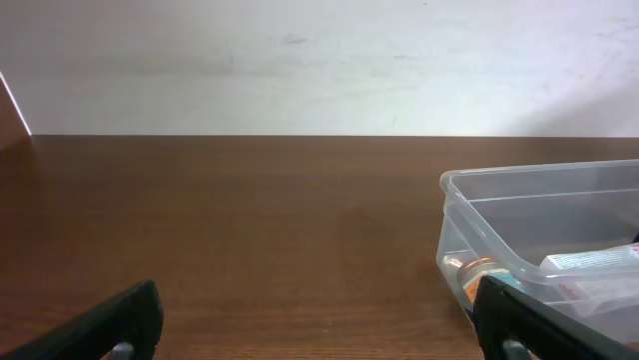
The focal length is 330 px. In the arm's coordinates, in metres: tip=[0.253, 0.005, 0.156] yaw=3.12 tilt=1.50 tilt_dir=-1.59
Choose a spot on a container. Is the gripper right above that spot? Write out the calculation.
Container: pixel (526, 213)
Going straight down, the gripper lands: below the image
Error right in the image ≈ 0.214 m
Error up in the image ≈ 0.207 m
Image right, in the arm's axes = (cos(yaw), sin(yaw)) = (cos(3.12), sin(3.12)) = (-1.000, 0.022)
Image up, in the arm's axes = (-sin(yaw), cos(yaw)) = (-0.022, -1.000)
Move = error right × image right + error up × image up = 0.214 × (-1.000, 0.022) + 0.207 × (-0.022, -1.000) = (-0.219, -0.202) m
New position = tip + move = (0.253, 0.005) + (-0.219, -0.202) = (0.034, -0.197) m
Length of the move = √((-0.219)² + (-0.202)²) = 0.298 m
Lined up (within 0.02 m)? 0.298 ≥ 0.02, so no
